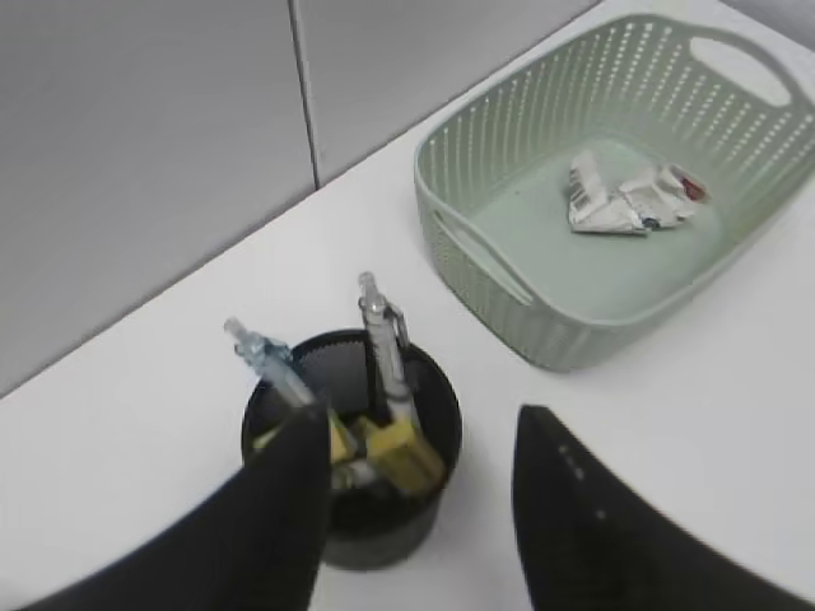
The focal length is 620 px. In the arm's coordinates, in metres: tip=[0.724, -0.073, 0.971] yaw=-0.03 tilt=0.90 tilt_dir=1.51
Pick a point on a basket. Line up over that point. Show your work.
Basket: pixel (510, 242)
Going straight down, the gripper lands at: (400, 579)
Error right in the picture ≈ 0.068 m
Error up in the picture ≈ 0.195 m
Picture right, in the arm's axes = (cos(yaw), sin(yaw)) = (cos(-0.03), sin(-0.03)) = (1.000, -0.030)
Picture up, in the arm's axes = (-sin(yaw), cos(yaw)) = (0.030, 1.000)
Move = error right × picture right + error up × picture up = 0.068 × (1.000, -0.030) + 0.195 × (0.030, 1.000) = (0.074, 0.193) m
New position = tip + move = (0.724, -0.073) + (0.074, 0.193) = (0.798, 0.120) m
Length of the move = √(0.074² + 0.193²) = 0.207 m
Lined up already (within 0.02 m)? 0.207 ≥ 0.02, so no
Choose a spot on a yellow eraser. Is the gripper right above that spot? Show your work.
Yellow eraser: pixel (405, 453)
Going straight down, the gripper lands at: (400, 579)
Error right in the picture ≈ -0.001 m
Error up in the picture ≈ 0.033 m
Picture right, in the arm's axes = (cos(yaw), sin(yaw)) = (cos(-0.03), sin(-0.03)) = (1.000, -0.030)
Picture up, in the arm's axes = (-sin(yaw), cos(yaw)) = (0.030, 1.000)
Move = error right × picture right + error up × picture up = -0.001 × (1.000, -0.030) + 0.033 × (0.030, 1.000) = (0.000, 0.033) m
New position = tip + move = (0.724, -0.073) + (0.000, 0.033) = (0.724, -0.040) m
Length of the move = √(0.000² + 0.033²) = 0.033 m
Lined up (within 0.02 m)? 0.033 ≥ 0.02, so no
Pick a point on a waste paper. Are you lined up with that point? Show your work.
Waste paper: pixel (630, 196)
Going straight down, the gripper lands at: (400, 579)
Error right in the picture ≈ 0.142 m
Error up in the picture ≈ 0.217 m
Picture right, in the arm's axes = (cos(yaw), sin(yaw)) = (cos(-0.03), sin(-0.03)) = (1.000, -0.030)
Picture up, in the arm's axes = (-sin(yaw), cos(yaw)) = (0.030, 1.000)
Move = error right × picture right + error up × picture up = 0.142 × (1.000, -0.030) + 0.217 × (0.030, 1.000) = (0.149, 0.213) m
New position = tip + move = (0.724, -0.073) + (0.149, 0.213) = (0.873, 0.140) m
Length of the move = √(0.149² + 0.213²) = 0.260 m
Lined up (within 0.02 m)? 0.260 ≥ 0.02, so no
